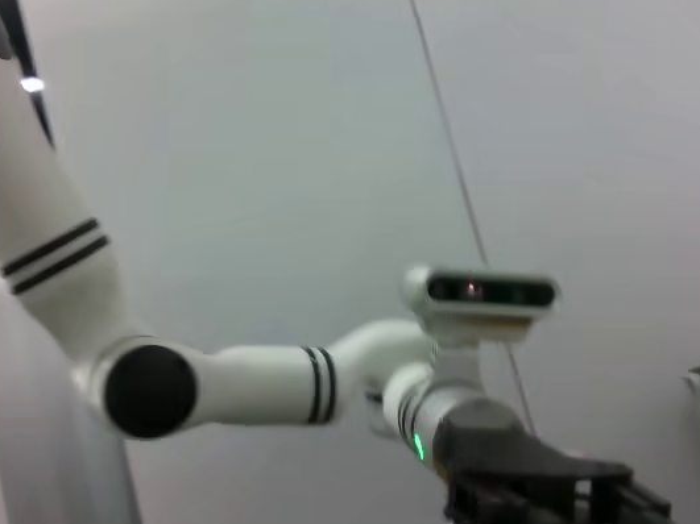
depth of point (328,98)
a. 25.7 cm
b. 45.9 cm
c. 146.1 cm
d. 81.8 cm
d
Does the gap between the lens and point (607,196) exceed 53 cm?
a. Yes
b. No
a
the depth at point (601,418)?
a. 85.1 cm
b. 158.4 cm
a
